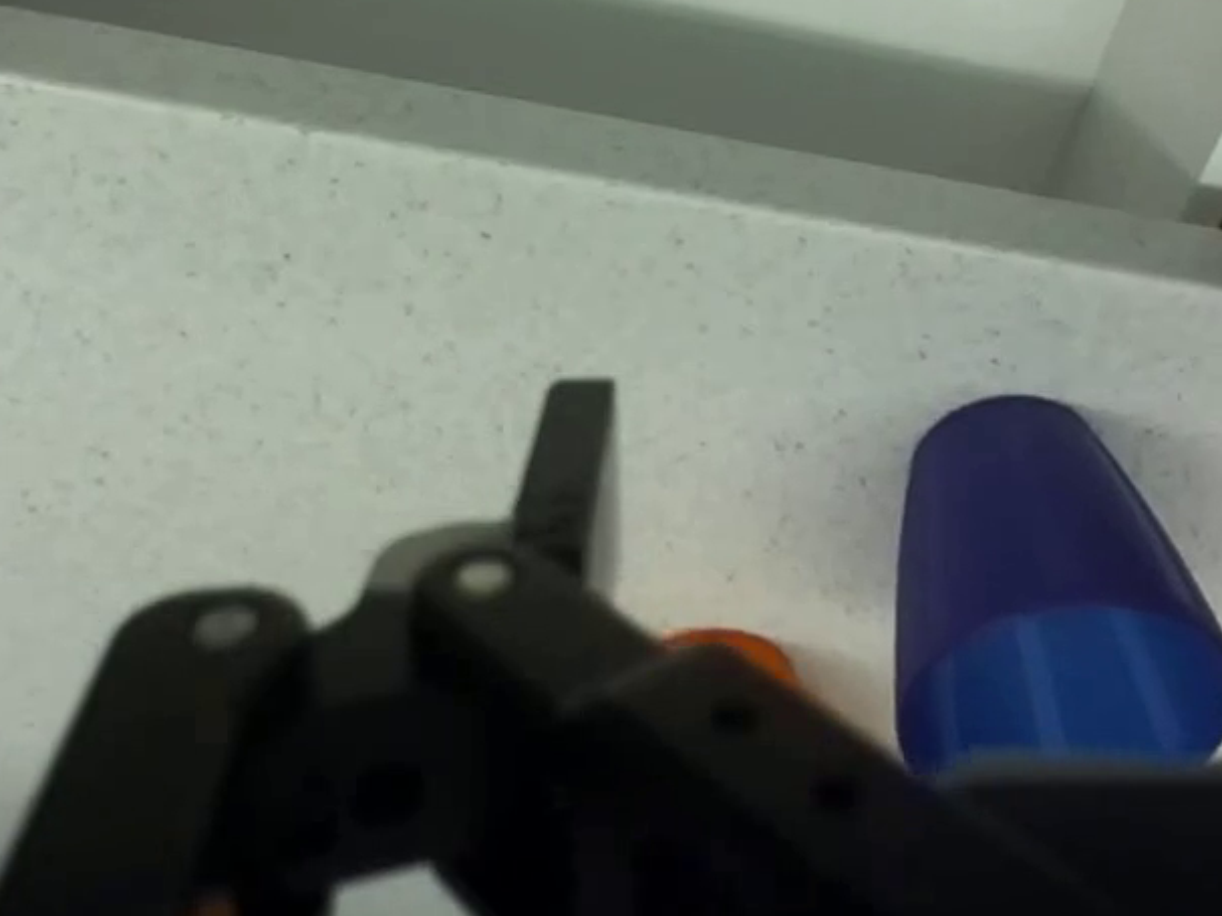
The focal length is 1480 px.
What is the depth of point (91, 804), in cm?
9.1
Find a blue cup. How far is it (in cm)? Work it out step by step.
Pixel: (1063, 649)
Edge pixels: (899, 589), (1188, 575)
Apparent size = sqrt((1188 - 899)^2 + (589 - 575)^2) = 289 px
Physical size: about 6.4 cm
Depth = focal length * physical size / apparent size = 1480 * 6.4 / 289 = 32.8 cm
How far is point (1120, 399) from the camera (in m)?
0.379
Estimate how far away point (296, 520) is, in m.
0.396
